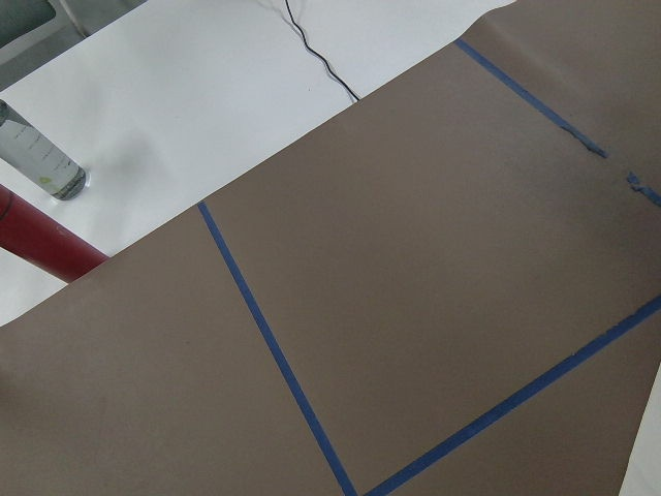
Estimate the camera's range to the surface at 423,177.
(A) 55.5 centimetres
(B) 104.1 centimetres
A

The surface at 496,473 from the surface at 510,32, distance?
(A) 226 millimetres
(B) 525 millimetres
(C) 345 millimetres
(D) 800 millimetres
B

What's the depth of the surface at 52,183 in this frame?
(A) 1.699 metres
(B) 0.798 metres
B

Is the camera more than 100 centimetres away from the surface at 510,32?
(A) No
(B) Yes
A

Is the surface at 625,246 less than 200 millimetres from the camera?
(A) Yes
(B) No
B

